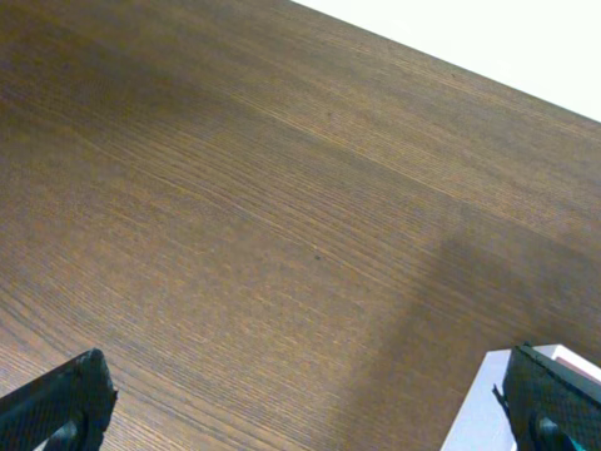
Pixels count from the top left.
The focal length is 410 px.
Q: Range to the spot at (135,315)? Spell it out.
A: thirty-three centimetres
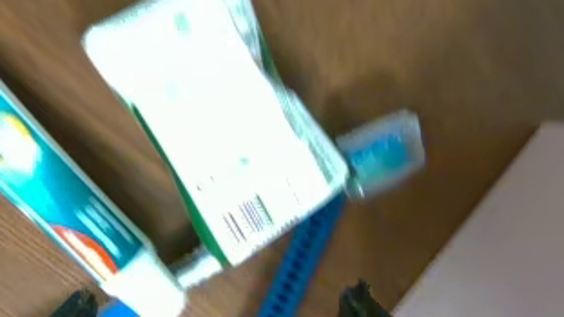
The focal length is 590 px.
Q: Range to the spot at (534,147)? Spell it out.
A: twenty-eight centimetres
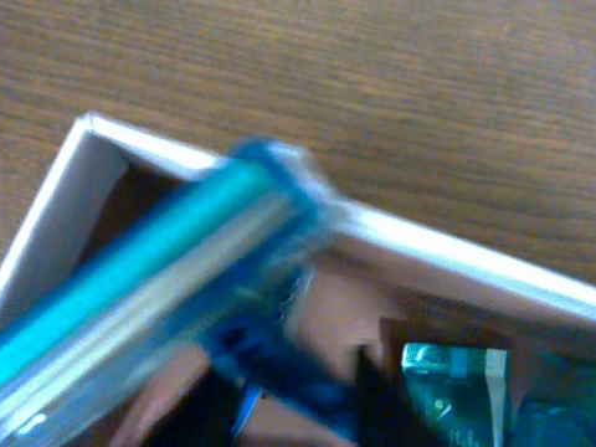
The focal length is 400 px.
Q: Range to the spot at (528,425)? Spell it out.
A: twelve centimetres
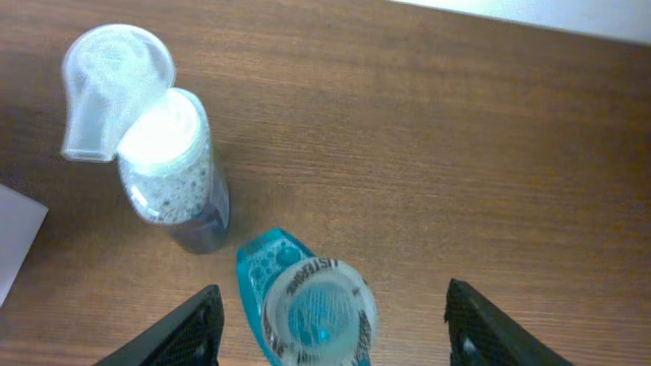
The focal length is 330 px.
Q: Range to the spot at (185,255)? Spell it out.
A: twenty-five centimetres
